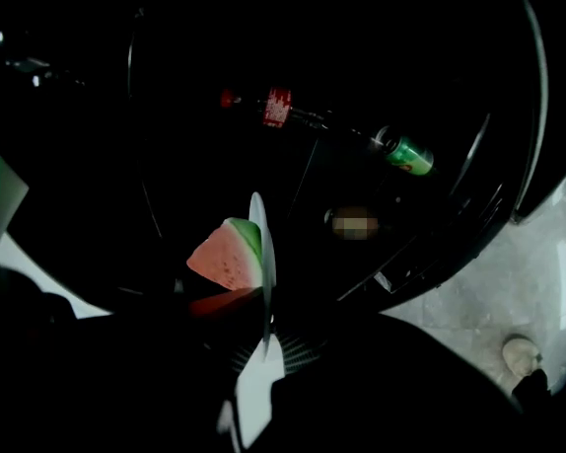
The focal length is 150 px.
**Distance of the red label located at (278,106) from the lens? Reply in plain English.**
Measured from the camera, the red label located at (278,106) is 152 millimeters away.

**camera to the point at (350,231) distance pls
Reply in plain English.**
Looking through the camera, the point at (350,231) is about 318 millimeters away.

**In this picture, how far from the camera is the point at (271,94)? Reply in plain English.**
The camera's distance to the point at (271,94) comes out to 142 millimeters.

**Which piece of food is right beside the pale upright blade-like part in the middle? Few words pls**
the watermelon wedge

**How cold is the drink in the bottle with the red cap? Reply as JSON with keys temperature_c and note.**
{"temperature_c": null, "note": "can't tell temperature from a photo"}

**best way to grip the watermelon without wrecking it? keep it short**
gently, low force, by the rind

